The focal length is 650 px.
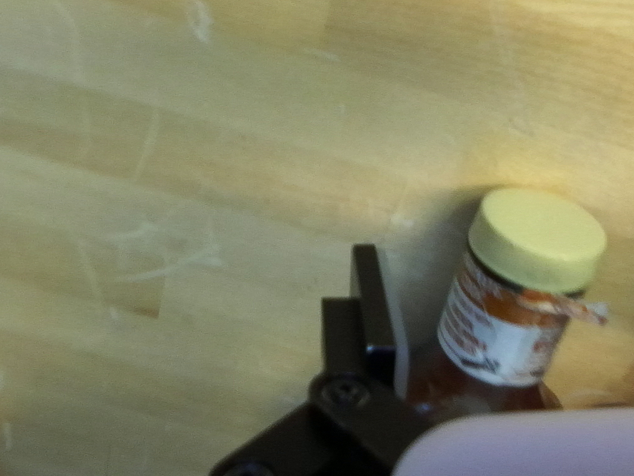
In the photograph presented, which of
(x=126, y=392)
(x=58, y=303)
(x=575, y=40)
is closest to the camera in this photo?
(x=575, y=40)

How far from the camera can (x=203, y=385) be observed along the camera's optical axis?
26.1 centimetres

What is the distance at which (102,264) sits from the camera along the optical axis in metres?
0.23

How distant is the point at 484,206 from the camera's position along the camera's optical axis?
18.5 cm

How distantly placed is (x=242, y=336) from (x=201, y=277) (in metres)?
0.03

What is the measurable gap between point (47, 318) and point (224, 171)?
100 mm

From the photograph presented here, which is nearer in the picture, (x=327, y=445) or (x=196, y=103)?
(x=327, y=445)

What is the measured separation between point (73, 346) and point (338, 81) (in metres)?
0.15

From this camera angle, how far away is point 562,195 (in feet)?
0.65

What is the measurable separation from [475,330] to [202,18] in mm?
116

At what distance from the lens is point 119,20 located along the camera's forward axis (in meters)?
0.18

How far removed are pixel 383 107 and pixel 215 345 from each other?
115mm

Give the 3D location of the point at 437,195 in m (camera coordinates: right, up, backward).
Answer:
(0.037, 0.013, -0.202)

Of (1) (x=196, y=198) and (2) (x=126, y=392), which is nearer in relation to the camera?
(1) (x=196, y=198)

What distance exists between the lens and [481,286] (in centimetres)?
18.3

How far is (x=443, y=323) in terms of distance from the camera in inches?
7.96

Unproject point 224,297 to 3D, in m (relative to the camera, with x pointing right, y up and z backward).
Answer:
(-0.033, -0.021, -0.233)

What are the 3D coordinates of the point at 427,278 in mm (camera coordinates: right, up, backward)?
(37, -14, -220)

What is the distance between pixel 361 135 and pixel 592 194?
72mm

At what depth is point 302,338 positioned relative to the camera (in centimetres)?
24.1

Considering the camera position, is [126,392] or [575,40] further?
[126,392]

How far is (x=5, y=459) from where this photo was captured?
30.3 centimetres

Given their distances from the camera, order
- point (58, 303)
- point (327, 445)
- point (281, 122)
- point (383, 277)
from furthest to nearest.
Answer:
point (58, 303)
point (281, 122)
point (383, 277)
point (327, 445)
